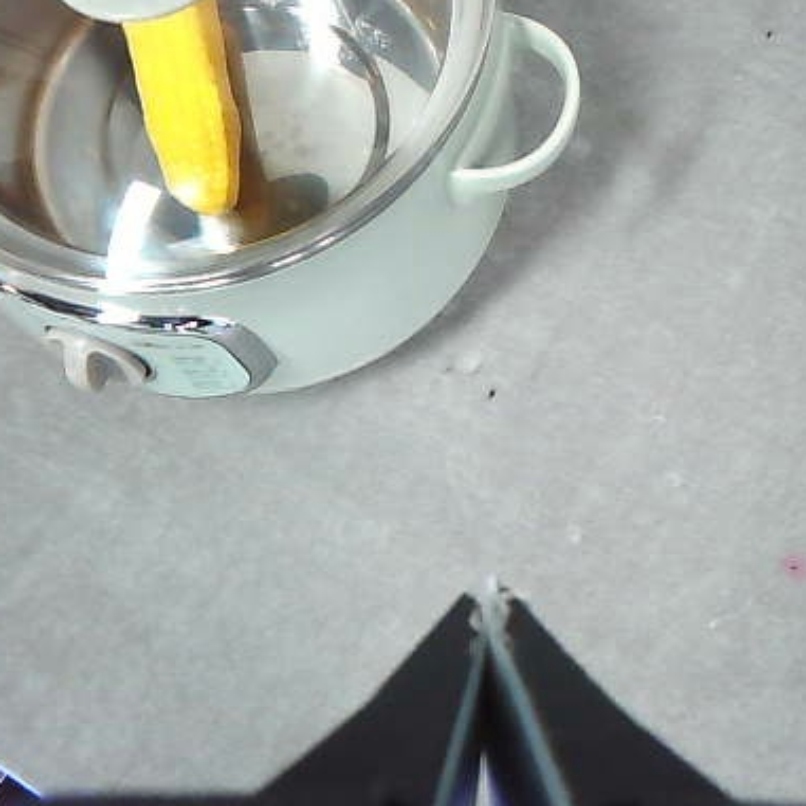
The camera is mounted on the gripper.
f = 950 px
Q: Would light from a torch held at the lid have to travel left or right across the picture to reach the corn?
A: Right
Q: Which way in the image would the corn need to slide to cover the lid, right or left?
A: Left
